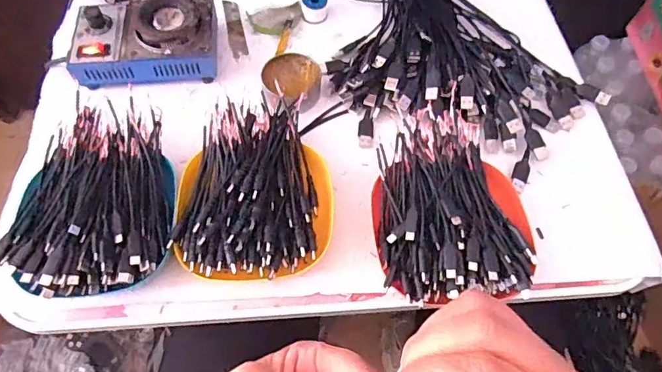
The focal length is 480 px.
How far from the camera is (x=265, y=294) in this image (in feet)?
1.372

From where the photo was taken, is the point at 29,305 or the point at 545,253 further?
the point at 545,253

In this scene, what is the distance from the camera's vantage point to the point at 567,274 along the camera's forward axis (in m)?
0.438

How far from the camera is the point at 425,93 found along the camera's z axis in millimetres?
491

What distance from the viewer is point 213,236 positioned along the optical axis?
0.394m

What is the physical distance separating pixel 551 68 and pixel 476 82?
0.109m

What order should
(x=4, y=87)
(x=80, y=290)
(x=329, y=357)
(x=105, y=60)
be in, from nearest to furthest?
(x=329, y=357), (x=80, y=290), (x=105, y=60), (x=4, y=87)

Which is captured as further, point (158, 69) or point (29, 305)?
point (158, 69)

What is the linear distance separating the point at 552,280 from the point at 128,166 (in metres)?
0.394

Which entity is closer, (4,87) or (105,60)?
(105,60)

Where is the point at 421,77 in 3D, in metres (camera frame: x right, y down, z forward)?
(0.094, -0.113, 0.498)

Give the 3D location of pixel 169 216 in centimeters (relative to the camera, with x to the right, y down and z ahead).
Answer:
(-14.2, 2.7, 42.1)

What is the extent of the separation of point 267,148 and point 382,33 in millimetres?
216

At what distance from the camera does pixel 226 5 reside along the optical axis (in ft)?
1.906

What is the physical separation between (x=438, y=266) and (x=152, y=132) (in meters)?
0.284

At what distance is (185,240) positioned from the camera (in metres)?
0.403

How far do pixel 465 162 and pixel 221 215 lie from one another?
220 mm

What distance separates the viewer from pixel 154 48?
1.633 feet

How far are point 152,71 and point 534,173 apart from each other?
408 millimetres

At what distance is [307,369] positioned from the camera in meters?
0.238

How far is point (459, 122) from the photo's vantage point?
458 millimetres

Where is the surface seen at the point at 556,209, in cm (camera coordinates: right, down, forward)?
(21.7, 2.2, 46.7)

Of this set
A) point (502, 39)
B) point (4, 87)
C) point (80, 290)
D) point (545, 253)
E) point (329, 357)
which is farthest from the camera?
point (4, 87)
